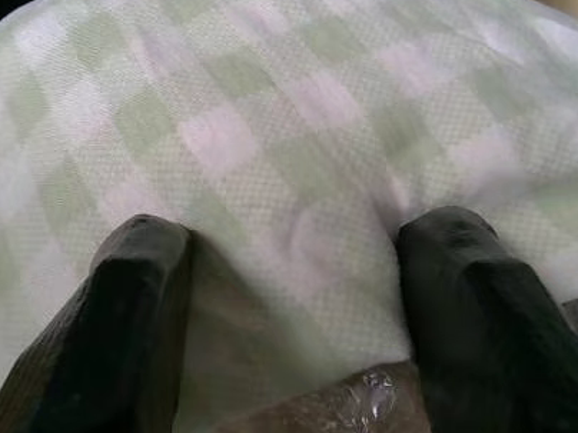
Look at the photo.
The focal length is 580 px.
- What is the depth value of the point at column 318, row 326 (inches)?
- About 3.5 in
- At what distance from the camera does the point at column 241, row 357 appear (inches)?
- About 3.7 in
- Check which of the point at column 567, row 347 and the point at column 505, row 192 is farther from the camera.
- The point at column 505, row 192
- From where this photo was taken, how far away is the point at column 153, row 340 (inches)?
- About 2.6 in
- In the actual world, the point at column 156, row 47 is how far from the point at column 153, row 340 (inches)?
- About 2.7 in
